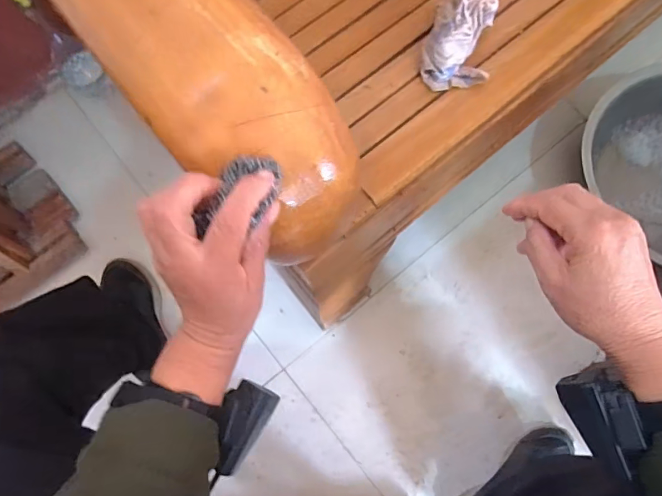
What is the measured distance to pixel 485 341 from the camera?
823 millimetres

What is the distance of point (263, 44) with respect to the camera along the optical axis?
12.76 inches

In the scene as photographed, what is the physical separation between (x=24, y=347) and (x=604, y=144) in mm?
1018

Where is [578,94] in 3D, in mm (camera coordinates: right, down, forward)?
(544, -333, 977)

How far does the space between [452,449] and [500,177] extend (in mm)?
545

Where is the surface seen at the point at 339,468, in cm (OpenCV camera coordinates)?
(1.6, 39.6, 76.3)

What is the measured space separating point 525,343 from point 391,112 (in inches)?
20.15

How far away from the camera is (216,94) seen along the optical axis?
312 mm

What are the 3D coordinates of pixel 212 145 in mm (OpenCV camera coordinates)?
(-80, -69, 315)

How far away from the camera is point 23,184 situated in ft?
3.30

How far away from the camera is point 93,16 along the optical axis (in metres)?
0.35

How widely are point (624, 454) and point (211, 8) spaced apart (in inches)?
16.23

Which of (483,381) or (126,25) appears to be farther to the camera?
(483,381)

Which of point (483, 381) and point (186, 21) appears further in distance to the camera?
point (483, 381)

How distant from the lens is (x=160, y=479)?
28.8 centimetres

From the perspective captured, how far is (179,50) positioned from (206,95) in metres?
0.04

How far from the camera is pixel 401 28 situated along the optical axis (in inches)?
24.30

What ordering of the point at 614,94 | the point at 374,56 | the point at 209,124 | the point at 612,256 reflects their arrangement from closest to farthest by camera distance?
1. the point at 612,256
2. the point at 209,124
3. the point at 374,56
4. the point at 614,94

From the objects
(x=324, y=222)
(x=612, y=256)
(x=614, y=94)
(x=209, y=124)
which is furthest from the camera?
(x=614, y=94)

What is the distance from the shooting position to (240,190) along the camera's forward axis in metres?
0.28

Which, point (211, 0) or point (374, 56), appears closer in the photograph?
point (211, 0)

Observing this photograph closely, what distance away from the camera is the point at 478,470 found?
0.76 metres

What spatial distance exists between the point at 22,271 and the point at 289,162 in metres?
0.82
